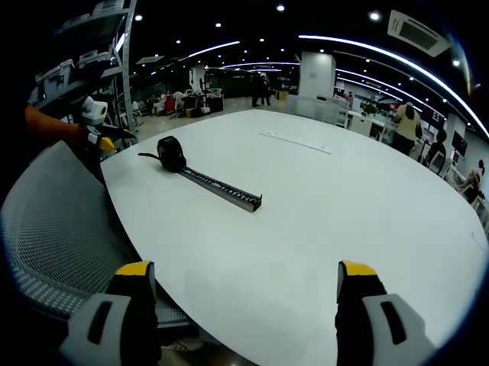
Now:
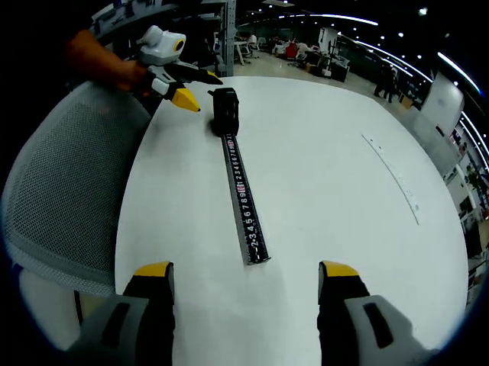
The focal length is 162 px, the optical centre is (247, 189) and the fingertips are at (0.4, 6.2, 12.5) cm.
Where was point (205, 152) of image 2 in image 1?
[173, 184]
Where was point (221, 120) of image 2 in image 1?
[171, 160]
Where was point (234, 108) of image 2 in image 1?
[179, 149]
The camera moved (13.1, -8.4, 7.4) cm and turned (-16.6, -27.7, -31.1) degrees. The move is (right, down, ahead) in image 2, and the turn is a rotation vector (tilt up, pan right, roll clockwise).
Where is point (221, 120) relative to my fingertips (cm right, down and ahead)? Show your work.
Same point in image 1: (171, 160)
Lens distortion: small
With the camera's turn undone = (171, 160) rotated by (16.6, 27.7, 31.1) degrees = (287, 96)
Parallax in x = 287 − 221 = 66 px
Pixels from centre = 287 − 247 = 40 px
Depth = (focal length × move right − pixels from centre × move ahead) ÷ parallax = (162 × 13.1 − 40 × 7.4) ÷ 66 = (2122.2 − 296) ÷ 66 = 1826.2 ÷ 66 = 27.7 cm
Right of the camera ≈ -4.7 cm
Down from the camera ≈ -12.7 cm
From the fingertips = (right, down, depth) − fingertips = (-4.7, -12.7, 27.7) − (0.4, 6.2, 12.5) = (-5.1, -18.9, 15.2) cm
Between the fingers? no
